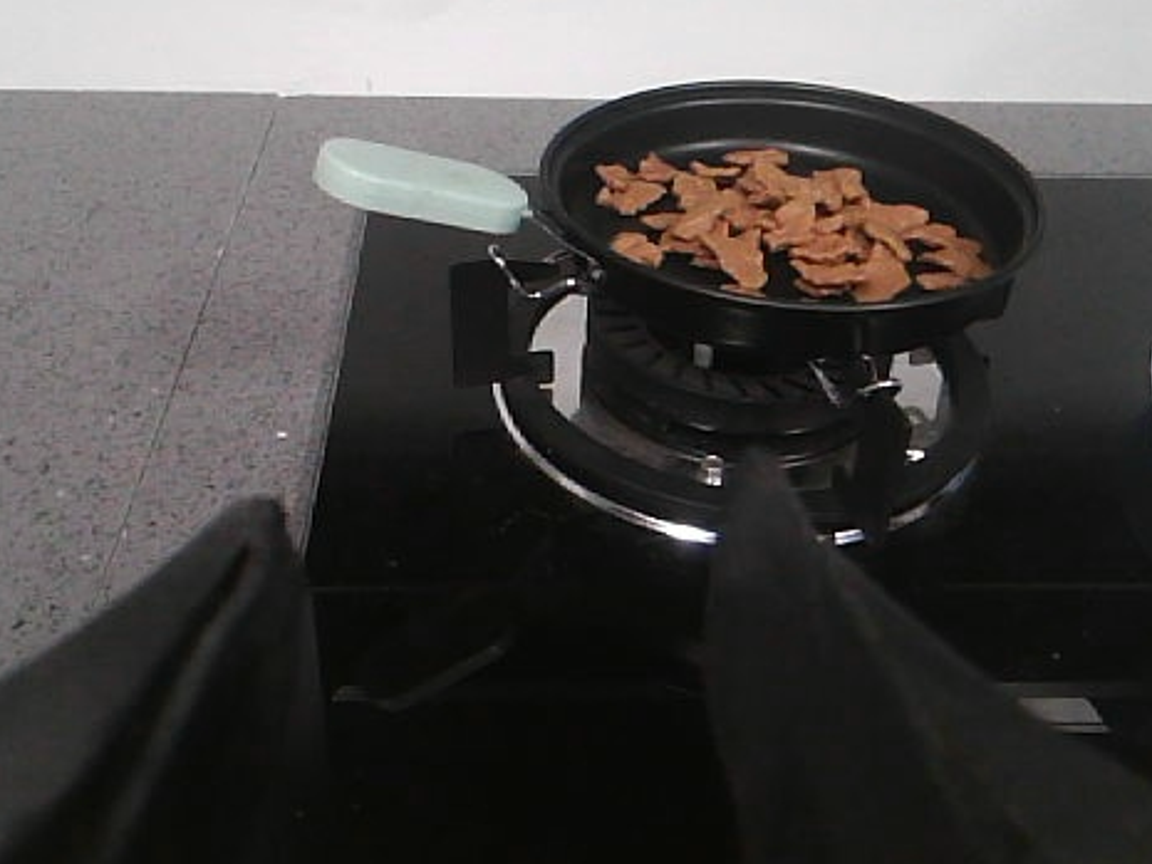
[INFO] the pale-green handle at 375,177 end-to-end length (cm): 6.3
